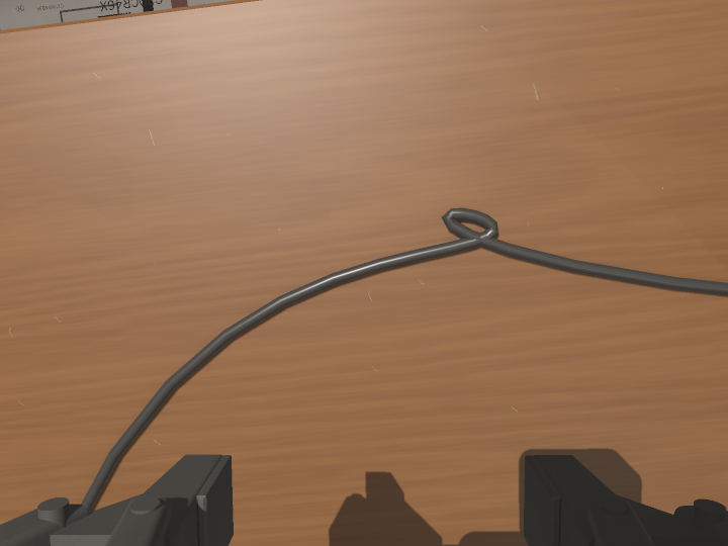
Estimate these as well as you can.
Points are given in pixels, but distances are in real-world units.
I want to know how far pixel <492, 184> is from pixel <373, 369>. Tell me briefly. 0.091 metres or so.
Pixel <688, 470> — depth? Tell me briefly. It's roughly 0.244 metres from the lens.
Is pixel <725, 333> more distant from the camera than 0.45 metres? Nope
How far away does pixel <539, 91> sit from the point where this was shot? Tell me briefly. It's about 0.226 metres away.
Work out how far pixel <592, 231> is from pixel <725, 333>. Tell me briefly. Looks like 0.070 metres.
